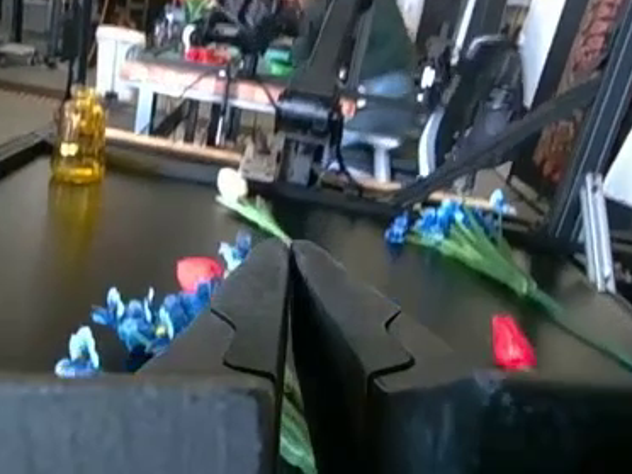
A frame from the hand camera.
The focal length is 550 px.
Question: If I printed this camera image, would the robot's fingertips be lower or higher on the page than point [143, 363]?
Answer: higher

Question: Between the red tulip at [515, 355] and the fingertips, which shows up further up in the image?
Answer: the fingertips

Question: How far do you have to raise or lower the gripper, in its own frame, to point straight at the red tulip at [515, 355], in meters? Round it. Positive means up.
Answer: -0.22

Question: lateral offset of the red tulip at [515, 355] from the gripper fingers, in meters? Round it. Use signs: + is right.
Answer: 0.20

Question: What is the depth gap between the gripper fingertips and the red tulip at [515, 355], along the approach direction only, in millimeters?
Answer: 250

